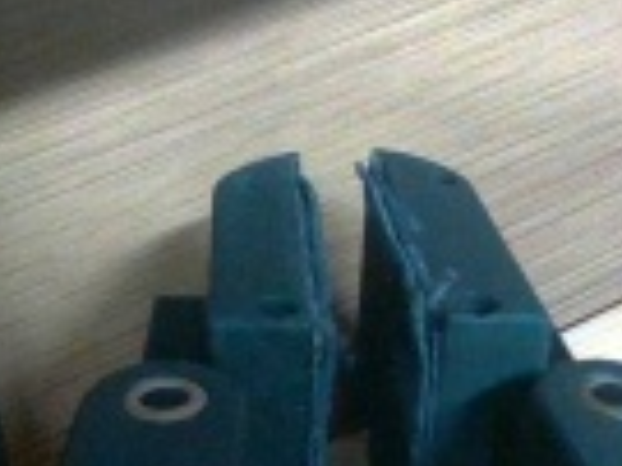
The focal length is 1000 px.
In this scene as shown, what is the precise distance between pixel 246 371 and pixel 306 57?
0.069 metres

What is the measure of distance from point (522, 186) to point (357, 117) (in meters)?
0.023

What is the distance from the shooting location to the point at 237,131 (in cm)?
12.8

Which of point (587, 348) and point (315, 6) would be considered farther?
point (315, 6)

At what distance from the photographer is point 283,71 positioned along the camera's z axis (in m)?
0.133

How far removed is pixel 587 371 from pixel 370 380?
0.022 metres

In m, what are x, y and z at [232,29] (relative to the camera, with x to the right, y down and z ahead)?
(-0.011, -0.028, 0.137)

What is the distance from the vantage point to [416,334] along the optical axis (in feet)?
0.245

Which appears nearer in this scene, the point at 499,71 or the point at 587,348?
the point at 587,348

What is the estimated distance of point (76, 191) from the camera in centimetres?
12.3

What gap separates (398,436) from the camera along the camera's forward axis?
0.081 m

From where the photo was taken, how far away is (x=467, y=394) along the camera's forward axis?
2.95 inches

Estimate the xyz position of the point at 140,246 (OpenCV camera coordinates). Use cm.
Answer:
(-2.1, 0.2, 11.9)

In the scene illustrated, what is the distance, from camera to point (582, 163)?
0.416 feet

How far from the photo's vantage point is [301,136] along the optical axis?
0.420 ft

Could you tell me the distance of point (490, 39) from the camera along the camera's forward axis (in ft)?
0.449

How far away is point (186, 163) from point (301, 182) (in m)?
0.034

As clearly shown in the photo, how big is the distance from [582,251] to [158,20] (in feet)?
0.211

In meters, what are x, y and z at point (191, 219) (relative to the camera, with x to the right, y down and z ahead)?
(-0.015, -0.002, 0.121)
